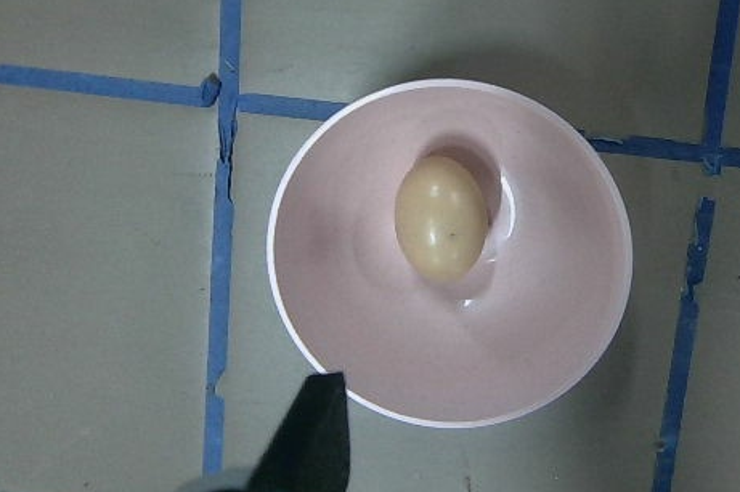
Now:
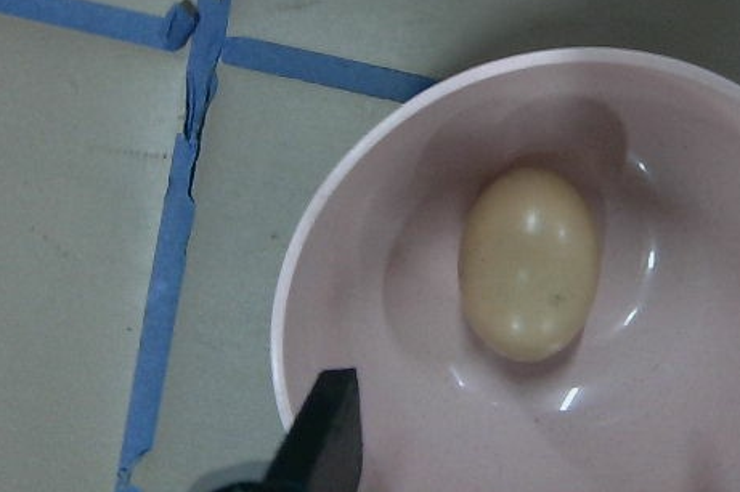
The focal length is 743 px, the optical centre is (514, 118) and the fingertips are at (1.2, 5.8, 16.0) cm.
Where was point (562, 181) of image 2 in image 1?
[454, 163]
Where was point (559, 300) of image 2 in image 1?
[453, 236]
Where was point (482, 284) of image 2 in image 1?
[405, 232]
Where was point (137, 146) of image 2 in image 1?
[193, 170]
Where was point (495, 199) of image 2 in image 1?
[411, 178]
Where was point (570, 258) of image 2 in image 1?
[459, 209]
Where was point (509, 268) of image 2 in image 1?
[421, 220]
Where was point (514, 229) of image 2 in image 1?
[424, 196]
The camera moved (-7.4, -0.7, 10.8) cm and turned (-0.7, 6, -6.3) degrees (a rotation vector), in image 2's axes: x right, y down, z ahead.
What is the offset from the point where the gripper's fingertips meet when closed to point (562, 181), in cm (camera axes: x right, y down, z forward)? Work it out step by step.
Same point in image 1: (454, 163)
Lens distortion: small
Corrected for the turn = (454, 163) rotated by (0.7, -6, 6.3) degrees = (371, 143)
Disparity in x = 371 - 562 = -191 px
Pixels from centre = 371 - 514 = -143 px
Depth = (focal length * move right - pixels from centre * move ahead) / disparity = (743 * (-7.4) - (-143) * 10.8) / (-191) = (-5498.2 - (-1544.4)) / (-191) = -3953.8 / (-191) = 20.7 cm
Right of the camera = (x - centre x) * depth / focal length = (562 - 514) * 20.7 / 743 = 1.3 cm
Down from the camera = (y - centre y) * depth / focal length = (181 - 118) * 20.7 / 743 = 1.8 cm
From the fingertips = (right, down, depth) - fingertips = (1.3, 1.8, 20.7) - (1.2, 5.8, 16.0) = (0.1, -4.0, 4.7) cm
Would closing now pinch that exact spot? no
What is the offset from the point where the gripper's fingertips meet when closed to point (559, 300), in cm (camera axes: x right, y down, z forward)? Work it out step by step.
Same point in image 1: (453, 236)
Lens distortion: small
Corrected for the turn = (453, 236) rotated by (0.7, -6, 6.3) degrees = (362, 217)
Disparity in x = 362 - 559 = -197 px
Pixels from centre = 362 - 514 = -152 px
Depth = (focal length * move right - pixels from centre * move ahead) / disparity = (743 * (-7.4) - (-152) * 10.8) / (-197) = (-5498.2 - (-1641.6)) / (-197) = -3856.6 / (-197) = 19.6 cm
Right of the camera = (x - centre x) * depth / focal length = (559 - 514) * 19.6 / 743 = 1.2 cm
Down from the camera = (y - centre y) * depth / focal length = (300 - 118) * 19.6 / 743 = 4.8 cm
From the fingertips = (right, down, depth) - fingertips = (1.2, 4.8, 19.6) - (1.2, 5.8, 16.0) = (0.0, -1.0, 3.6) cm
Would closing now pinch that exact spot? no
